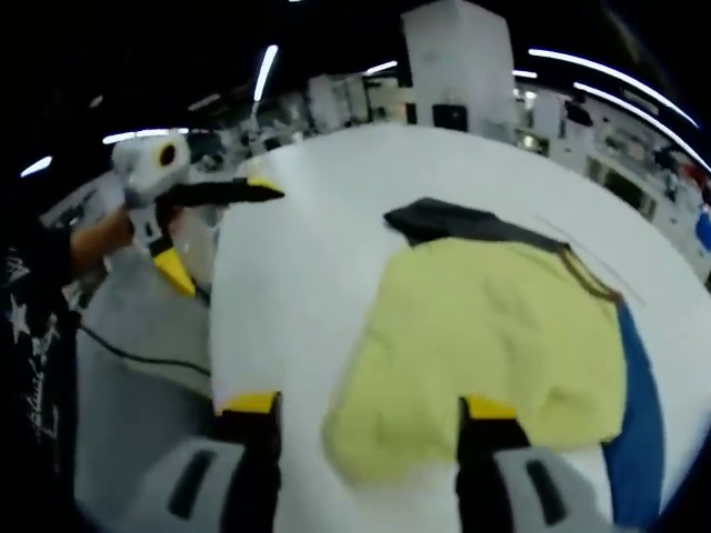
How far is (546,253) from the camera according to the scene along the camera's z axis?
25.9 cm

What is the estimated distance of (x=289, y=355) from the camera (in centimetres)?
22.1

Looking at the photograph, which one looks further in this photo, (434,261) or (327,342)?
(434,261)

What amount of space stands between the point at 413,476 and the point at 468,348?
123 mm

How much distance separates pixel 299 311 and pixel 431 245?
7.32 inches

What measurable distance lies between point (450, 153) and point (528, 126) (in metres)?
1.98

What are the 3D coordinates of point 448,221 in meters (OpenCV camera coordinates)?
(0.128, -0.102, 0.333)

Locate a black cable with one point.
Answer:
(149, 360)

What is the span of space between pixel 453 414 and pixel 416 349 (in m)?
0.07

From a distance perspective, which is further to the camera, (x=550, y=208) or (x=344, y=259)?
(x=550, y=208)

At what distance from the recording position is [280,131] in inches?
168.63

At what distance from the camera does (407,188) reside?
1.513ft

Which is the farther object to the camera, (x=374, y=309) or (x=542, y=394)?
(x=374, y=309)

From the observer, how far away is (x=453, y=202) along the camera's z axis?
1.296 ft

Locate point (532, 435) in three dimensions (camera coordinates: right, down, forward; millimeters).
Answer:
(136, 120, 124)

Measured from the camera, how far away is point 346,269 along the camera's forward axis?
0.988 feet

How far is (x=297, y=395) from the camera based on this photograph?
0.19 m

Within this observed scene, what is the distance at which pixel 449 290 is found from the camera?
9.58 inches
